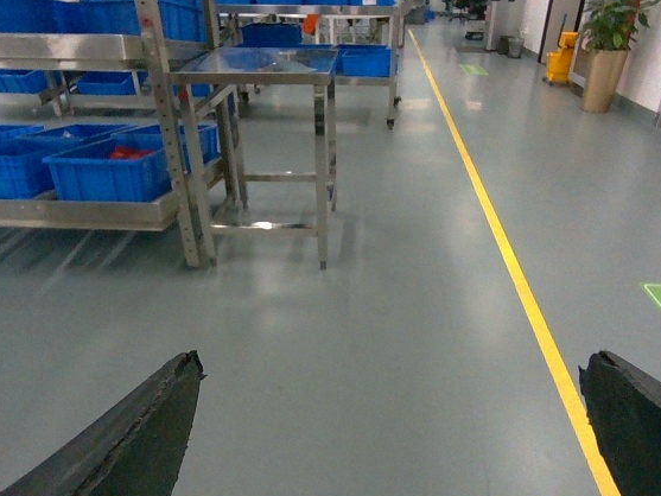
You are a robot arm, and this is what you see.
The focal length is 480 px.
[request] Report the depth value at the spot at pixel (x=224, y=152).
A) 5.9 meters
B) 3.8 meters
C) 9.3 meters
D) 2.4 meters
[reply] D
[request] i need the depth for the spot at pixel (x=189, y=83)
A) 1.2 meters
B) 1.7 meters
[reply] B
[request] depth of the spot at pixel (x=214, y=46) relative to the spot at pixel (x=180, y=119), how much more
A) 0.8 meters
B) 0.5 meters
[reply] B
